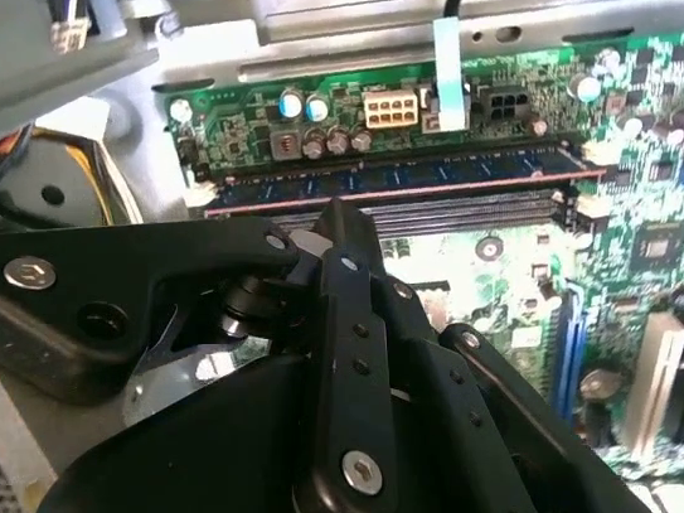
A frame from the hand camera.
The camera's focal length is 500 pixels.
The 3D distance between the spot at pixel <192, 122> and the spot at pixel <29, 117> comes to 3.5 in.
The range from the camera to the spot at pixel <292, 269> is 4.5 in.
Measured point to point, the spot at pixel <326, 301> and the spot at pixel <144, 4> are 5.1 in apart.
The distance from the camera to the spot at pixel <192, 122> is 7.5 in.
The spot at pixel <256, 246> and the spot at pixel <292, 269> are 0.5 in apart.
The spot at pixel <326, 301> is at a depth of 3.8 in.
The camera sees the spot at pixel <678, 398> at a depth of 10.0 in.
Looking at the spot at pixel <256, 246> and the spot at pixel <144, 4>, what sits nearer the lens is the spot at pixel <256, 246>.
